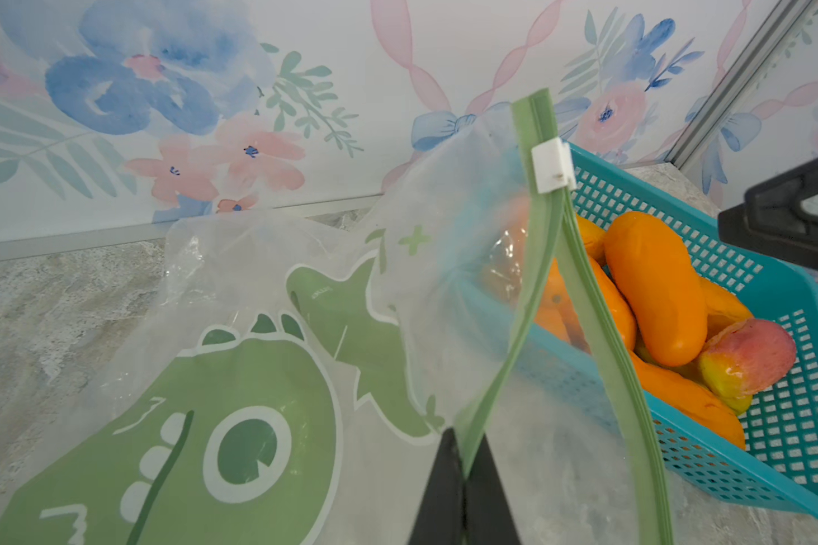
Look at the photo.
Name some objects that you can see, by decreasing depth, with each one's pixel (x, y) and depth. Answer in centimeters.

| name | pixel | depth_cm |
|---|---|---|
| orange papaya | [592, 236] | 43.3 |
| orange papaya | [724, 309] | 39.3 |
| orange papaya | [649, 264] | 35.6 |
| orange papaya | [625, 321] | 35.3 |
| orange papaya | [693, 399] | 30.5 |

